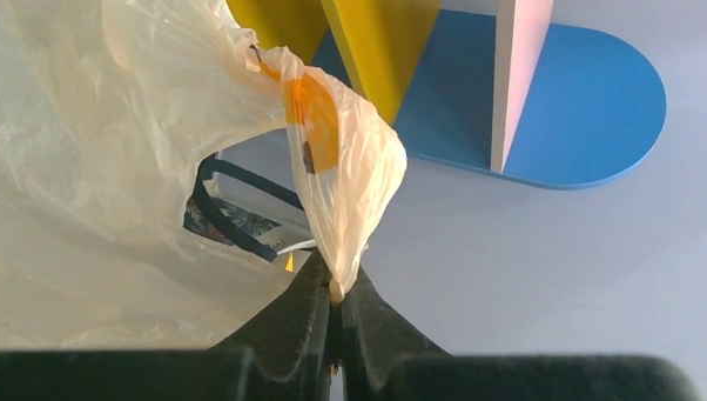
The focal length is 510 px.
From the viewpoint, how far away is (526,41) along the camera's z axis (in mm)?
423

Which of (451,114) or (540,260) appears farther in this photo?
(540,260)

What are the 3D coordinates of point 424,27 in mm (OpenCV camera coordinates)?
(83, -203, 600)

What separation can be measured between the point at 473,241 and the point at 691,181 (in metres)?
0.256

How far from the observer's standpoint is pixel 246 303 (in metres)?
0.178

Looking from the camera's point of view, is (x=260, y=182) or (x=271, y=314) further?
(x=260, y=182)

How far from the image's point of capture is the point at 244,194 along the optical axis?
605 millimetres

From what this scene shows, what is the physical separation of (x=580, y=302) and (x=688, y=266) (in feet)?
0.407

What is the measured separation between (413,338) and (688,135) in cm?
63.1

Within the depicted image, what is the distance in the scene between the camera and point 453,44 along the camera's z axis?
0.608 metres

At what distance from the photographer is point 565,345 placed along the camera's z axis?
634mm

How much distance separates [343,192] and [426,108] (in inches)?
18.61

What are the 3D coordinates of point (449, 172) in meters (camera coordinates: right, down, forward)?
(0.128, -0.038, 0.684)

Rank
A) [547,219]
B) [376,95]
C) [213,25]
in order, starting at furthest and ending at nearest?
1. [547,219]
2. [376,95]
3. [213,25]

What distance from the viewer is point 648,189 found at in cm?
60.0

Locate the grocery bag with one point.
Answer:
[31, 151]

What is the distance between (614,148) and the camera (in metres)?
0.510

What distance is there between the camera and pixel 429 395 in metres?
0.032
